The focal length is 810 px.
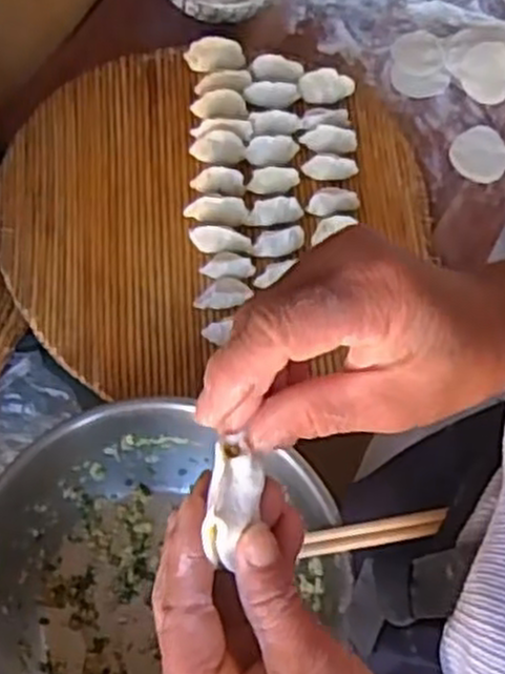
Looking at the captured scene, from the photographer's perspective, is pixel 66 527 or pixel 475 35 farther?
pixel 475 35

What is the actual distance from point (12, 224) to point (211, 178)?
186 mm

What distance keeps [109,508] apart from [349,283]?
456mm

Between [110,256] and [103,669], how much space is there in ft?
1.139

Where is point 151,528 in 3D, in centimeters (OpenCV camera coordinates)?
(-8.4, 16.0, 66.7)

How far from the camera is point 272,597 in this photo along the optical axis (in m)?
0.289

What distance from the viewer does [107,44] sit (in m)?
0.847

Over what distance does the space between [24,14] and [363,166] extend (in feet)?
1.171

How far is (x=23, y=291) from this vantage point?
0.689 metres

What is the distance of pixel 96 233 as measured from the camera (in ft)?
2.391

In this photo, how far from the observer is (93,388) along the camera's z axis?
2.191 ft

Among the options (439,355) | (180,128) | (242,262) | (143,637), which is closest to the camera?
(439,355)

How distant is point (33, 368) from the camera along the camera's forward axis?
0.695m

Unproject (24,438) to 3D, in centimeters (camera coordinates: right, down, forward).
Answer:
(-19.4, 8.7, 67.4)

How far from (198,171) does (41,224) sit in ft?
0.525

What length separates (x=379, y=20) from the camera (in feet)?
2.927

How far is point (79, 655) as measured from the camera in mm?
625

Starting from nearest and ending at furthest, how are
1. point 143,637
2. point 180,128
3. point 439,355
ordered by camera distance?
point 439,355 < point 143,637 < point 180,128

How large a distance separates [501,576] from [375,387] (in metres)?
0.075

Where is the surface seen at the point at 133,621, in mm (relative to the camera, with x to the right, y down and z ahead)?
(-95, 228, 637)

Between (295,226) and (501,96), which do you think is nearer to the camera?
(295,226)

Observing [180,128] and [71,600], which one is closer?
[71,600]

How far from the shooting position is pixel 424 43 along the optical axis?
2.876 feet
